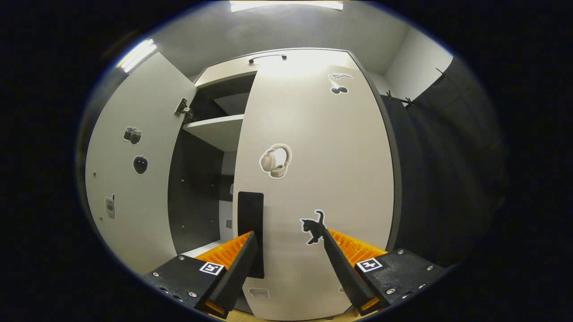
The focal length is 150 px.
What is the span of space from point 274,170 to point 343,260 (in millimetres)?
155

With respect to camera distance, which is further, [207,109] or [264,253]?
[207,109]

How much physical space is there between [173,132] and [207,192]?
0.290 m

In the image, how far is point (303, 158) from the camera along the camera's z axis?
0.204 metres

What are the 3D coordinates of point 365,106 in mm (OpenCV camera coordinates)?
(151, -126, 224)

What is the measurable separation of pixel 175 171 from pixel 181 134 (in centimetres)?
12.0

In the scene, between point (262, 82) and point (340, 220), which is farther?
point (262, 82)

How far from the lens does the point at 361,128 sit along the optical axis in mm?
212

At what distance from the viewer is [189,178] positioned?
374 millimetres

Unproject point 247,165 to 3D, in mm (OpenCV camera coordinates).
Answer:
(-59, 2, 206)

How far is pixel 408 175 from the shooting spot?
59.0 centimetres

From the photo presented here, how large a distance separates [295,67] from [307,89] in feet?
0.343

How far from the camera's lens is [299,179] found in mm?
196

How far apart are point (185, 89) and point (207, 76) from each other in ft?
0.328

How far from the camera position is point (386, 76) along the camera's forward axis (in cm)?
134.6

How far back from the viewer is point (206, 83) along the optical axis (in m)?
0.329

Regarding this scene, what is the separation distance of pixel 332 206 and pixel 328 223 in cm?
2.7

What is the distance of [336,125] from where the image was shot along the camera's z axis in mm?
217

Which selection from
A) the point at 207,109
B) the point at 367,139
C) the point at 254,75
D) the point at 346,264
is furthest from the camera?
the point at 207,109

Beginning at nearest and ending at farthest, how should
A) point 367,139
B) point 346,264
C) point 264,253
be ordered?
point 346,264 < point 264,253 < point 367,139

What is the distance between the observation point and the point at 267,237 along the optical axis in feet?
0.577

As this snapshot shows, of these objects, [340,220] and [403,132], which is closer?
[340,220]

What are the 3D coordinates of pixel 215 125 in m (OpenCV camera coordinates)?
(-0.191, -0.118, 0.338)
